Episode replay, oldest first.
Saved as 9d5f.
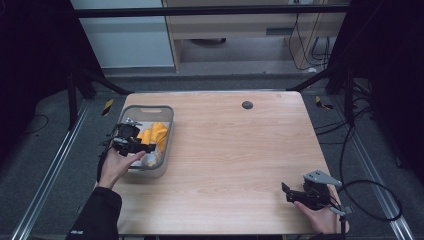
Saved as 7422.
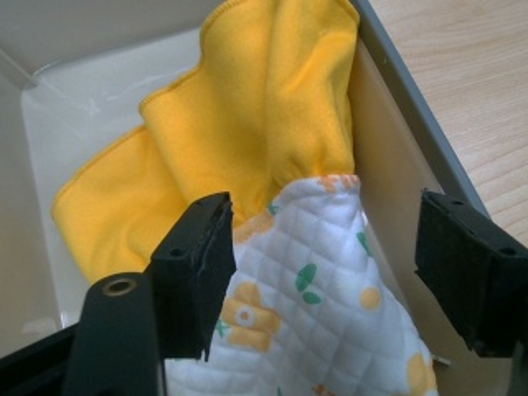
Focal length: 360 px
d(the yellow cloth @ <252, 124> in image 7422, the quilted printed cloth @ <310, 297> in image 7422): 67mm
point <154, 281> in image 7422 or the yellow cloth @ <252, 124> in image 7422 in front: point <154, 281> in image 7422
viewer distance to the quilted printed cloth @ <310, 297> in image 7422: 121mm
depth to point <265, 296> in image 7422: 140mm
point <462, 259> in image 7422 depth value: 76mm
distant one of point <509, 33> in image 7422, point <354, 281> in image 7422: point <509, 33> in image 7422
